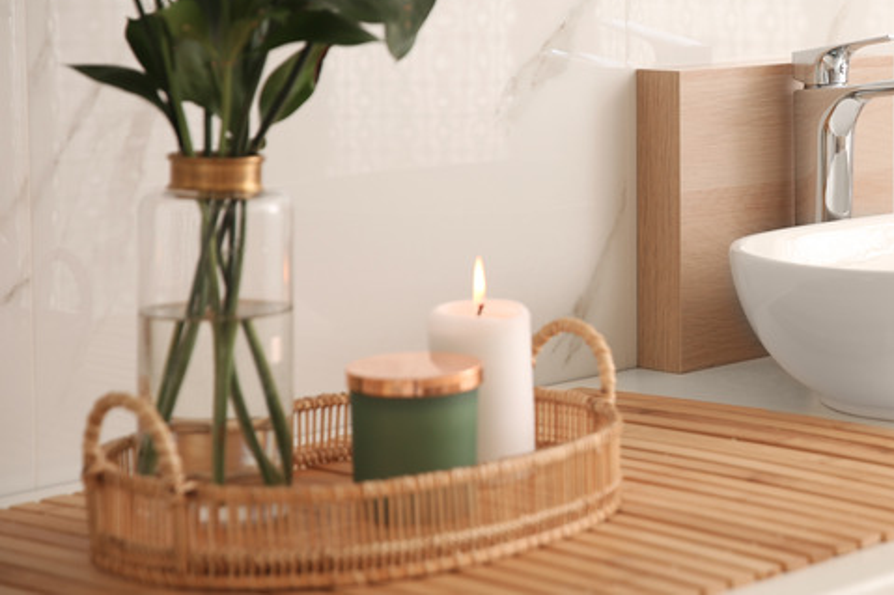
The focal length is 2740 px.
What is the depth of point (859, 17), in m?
2.611
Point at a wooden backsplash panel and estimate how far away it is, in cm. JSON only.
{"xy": [723, 198], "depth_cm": 240.7}
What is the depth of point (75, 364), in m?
2.011
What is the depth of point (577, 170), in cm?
236.2
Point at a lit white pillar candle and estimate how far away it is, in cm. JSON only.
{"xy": [497, 362], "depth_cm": 189.9}
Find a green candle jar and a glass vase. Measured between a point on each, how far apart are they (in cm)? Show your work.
Green candle jar: pixel (413, 413), depth ≈ 180.1 cm
Glass vase: pixel (217, 319), depth ≈ 177.9 cm
Difference across the image ≈ 13.9 cm
Depth difference = 180.1 − 177.9 = 2.2 cm
Straight-line distance = √(difference across the image² + depth difference²) = √(13.9² + 2.2²) = 14.1 cm
